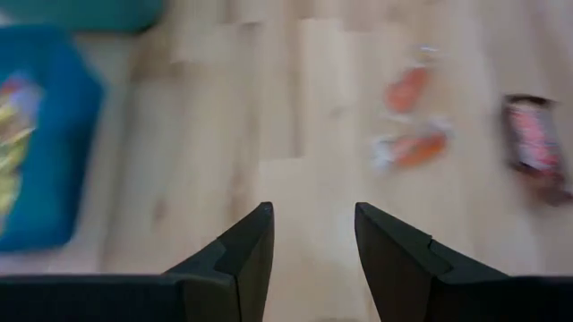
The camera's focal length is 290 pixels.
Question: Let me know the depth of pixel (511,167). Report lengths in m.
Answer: Looks like 0.241 m.

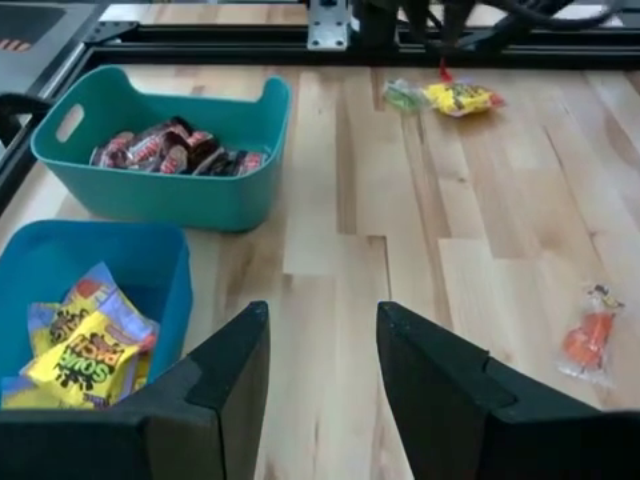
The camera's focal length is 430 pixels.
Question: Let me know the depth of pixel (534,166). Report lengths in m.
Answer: Looks like 0.446 m.

